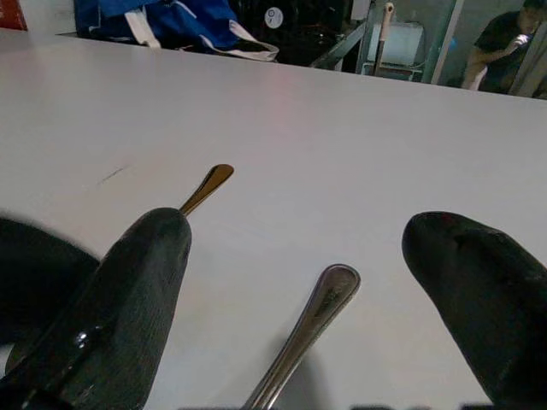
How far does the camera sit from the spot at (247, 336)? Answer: 15.4 cm.
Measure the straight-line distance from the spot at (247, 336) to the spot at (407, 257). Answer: 8.4 cm.
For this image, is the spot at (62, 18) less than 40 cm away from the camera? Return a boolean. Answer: False
